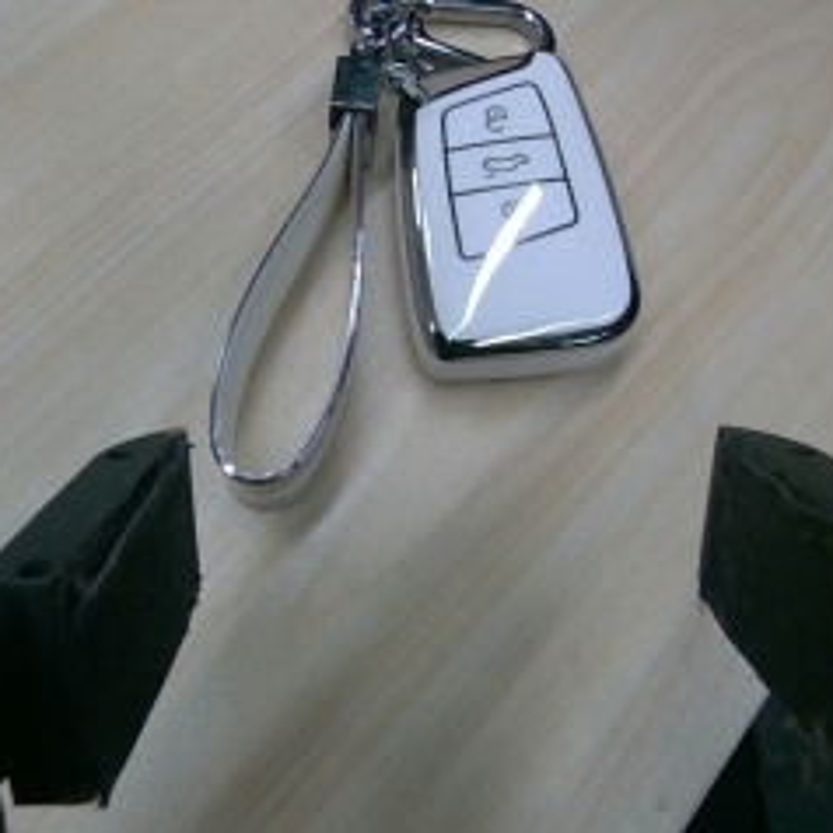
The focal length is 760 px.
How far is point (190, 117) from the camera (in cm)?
15.9
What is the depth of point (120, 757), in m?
0.07
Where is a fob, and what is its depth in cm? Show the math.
Location: (523, 288)
Edge pixels: (403, 243), (612, 197)
Apparent span = sqrt((612 - 403)^2 + (243 - 197)^2) = 214 px
Actual span: about 3.9 cm
Depth = focal length * actual span / apparent span = 760 * 3.9 / 214 = 13.9 cm
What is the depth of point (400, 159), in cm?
14.6
